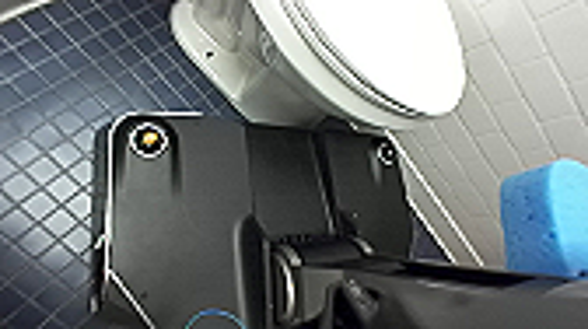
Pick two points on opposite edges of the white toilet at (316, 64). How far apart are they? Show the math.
Actual size ≈ 63.2 cm
Opposite edges: (197, 64), (460, 64)
Size in pixels = 460 - 197 = 263 px
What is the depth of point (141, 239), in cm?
45.6
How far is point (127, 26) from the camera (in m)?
0.791
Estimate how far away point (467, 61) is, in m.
0.752
